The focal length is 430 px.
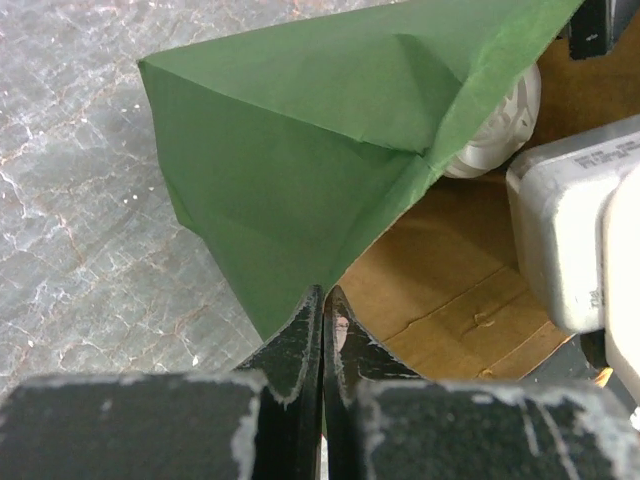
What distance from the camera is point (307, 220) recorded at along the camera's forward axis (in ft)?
0.46

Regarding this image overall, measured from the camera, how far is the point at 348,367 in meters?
0.08

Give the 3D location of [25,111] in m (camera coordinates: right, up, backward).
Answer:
(-0.220, 0.096, -0.326)

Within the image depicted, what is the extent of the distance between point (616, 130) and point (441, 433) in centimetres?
9.8

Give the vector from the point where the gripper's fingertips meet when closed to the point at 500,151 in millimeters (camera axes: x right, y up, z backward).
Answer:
(103, 70, -98)

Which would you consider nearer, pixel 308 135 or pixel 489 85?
pixel 489 85

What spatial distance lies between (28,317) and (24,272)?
0.102 ft

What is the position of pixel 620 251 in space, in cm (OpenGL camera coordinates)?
(6.1, -0.2, -8.5)

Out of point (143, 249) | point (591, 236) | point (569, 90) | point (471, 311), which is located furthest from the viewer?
point (143, 249)

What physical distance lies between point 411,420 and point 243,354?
0.31 m

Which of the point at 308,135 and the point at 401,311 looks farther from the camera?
the point at 401,311

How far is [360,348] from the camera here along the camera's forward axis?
0.299 feet

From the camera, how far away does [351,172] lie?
0.402 ft

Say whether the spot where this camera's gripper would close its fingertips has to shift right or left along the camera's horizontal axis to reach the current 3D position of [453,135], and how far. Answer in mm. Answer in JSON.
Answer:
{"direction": "right", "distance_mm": 31}

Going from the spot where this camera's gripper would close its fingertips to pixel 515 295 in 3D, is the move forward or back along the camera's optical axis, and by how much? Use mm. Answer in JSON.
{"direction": "forward", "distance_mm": 41}

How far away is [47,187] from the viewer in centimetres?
31.7

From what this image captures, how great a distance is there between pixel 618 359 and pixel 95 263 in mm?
316

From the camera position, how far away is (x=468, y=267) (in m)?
0.21

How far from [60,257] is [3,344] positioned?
0.214 feet

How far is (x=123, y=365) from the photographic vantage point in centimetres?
30.2

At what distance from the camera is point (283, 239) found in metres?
0.15

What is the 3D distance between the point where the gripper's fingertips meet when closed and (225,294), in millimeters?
201

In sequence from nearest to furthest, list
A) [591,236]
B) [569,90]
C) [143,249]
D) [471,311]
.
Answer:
[591,236] → [471,311] → [569,90] → [143,249]

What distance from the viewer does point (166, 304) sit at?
32.1 cm

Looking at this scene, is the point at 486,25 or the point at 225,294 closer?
the point at 486,25

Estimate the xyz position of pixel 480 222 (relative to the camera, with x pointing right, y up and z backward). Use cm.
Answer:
(8.9, 1.0, -23.8)

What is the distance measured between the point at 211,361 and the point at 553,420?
0.31 metres
